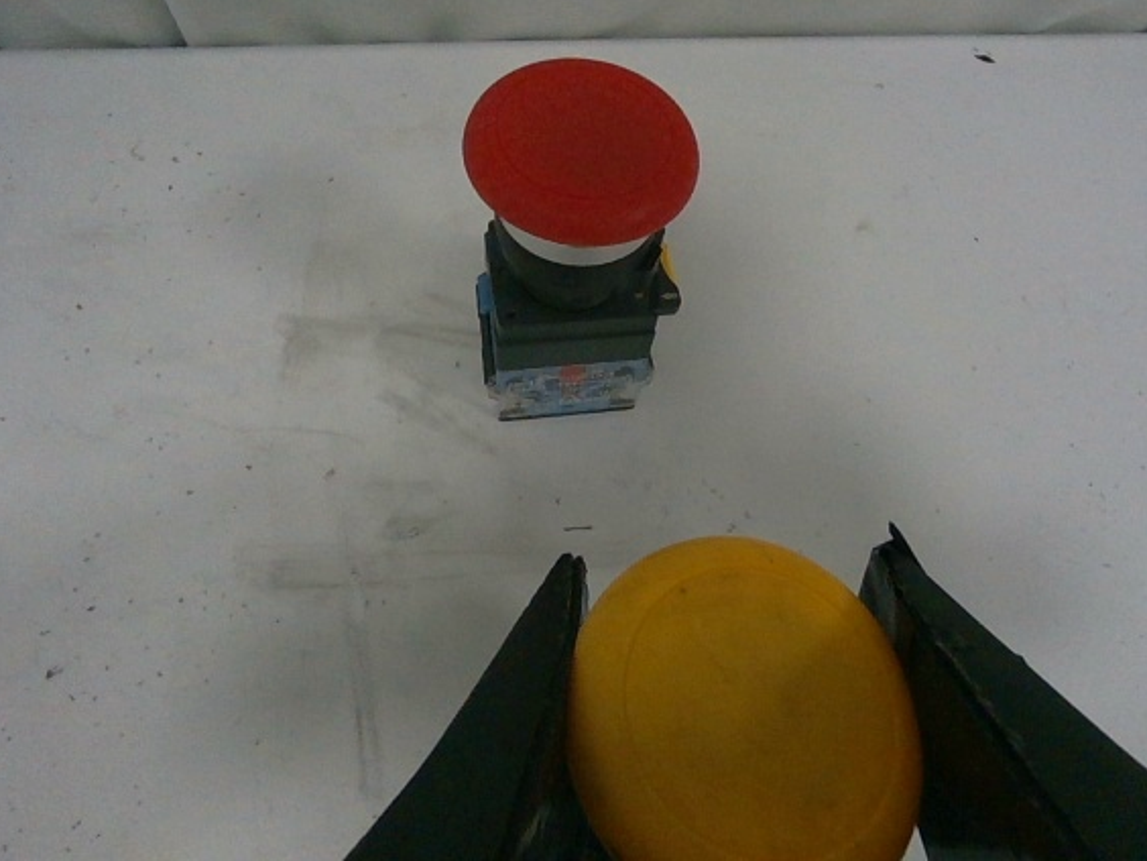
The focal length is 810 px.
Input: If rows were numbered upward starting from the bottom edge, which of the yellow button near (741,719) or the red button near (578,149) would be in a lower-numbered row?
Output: the yellow button
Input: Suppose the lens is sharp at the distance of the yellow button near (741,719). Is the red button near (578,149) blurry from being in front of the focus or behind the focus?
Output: behind the focus
